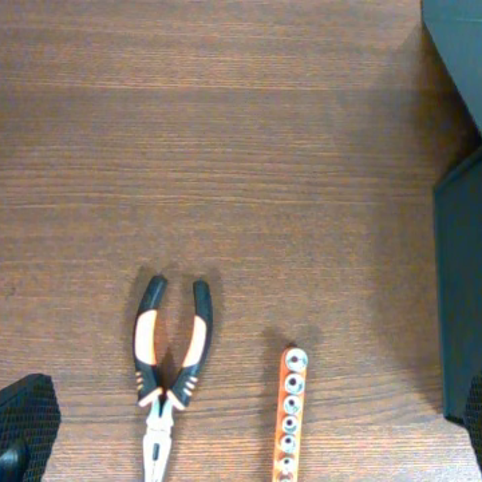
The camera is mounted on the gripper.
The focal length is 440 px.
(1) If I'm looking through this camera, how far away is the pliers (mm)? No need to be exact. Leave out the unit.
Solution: 301
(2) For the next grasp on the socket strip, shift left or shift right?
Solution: right
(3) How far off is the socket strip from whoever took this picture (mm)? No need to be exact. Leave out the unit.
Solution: 309
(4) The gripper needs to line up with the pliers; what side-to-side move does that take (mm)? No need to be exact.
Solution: 65 to the left
